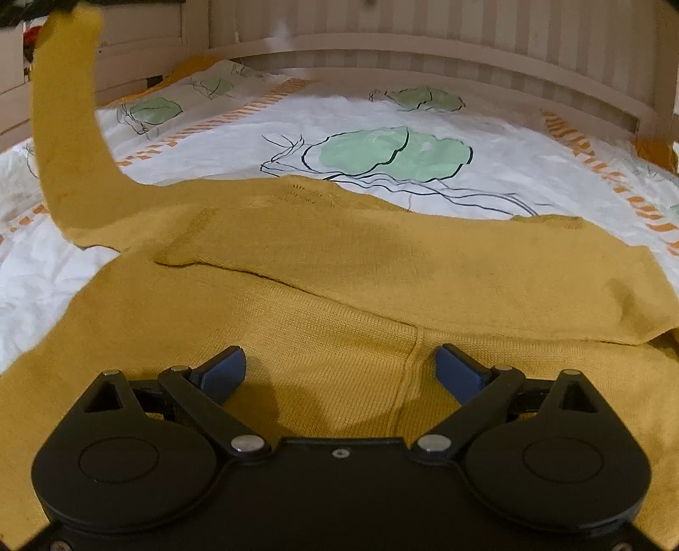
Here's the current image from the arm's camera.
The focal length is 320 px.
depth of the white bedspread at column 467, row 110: 0.719 meters
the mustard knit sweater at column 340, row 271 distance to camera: 0.175 meters
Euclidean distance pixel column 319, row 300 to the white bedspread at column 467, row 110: 0.804 meters
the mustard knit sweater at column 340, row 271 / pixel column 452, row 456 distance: 0.131 meters
